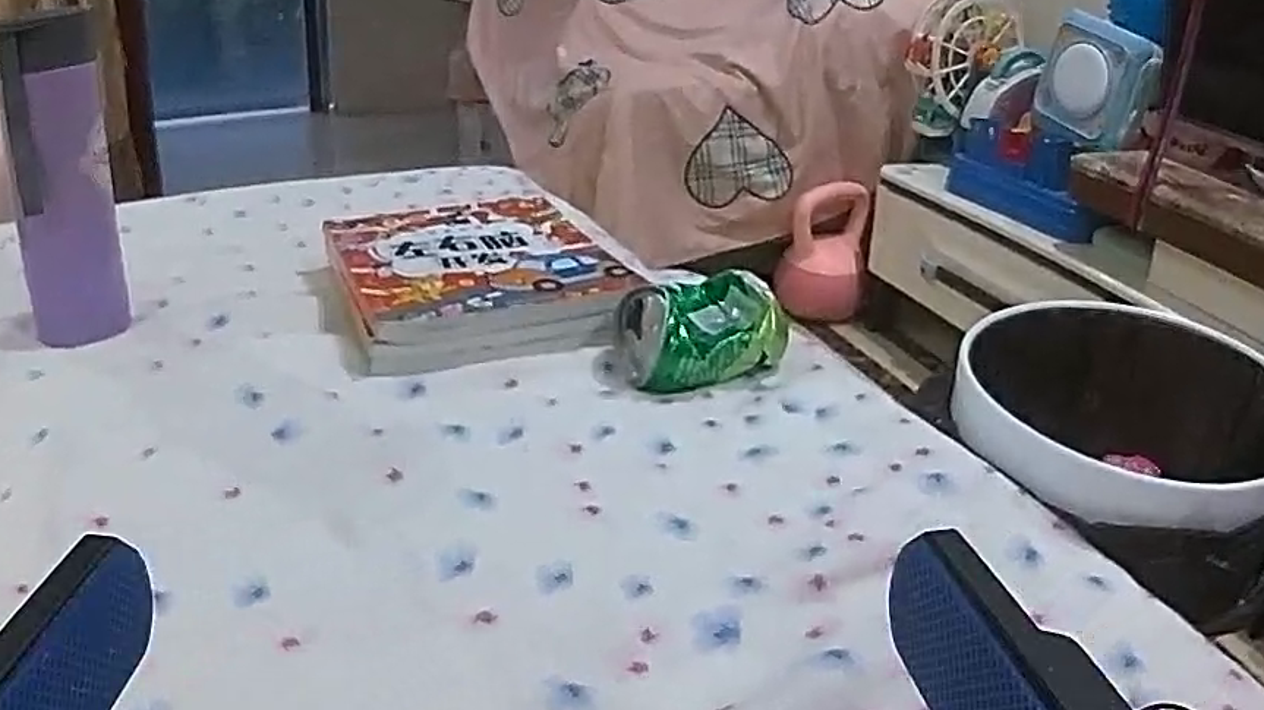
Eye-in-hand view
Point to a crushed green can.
[699, 331]

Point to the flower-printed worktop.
[410, 565]

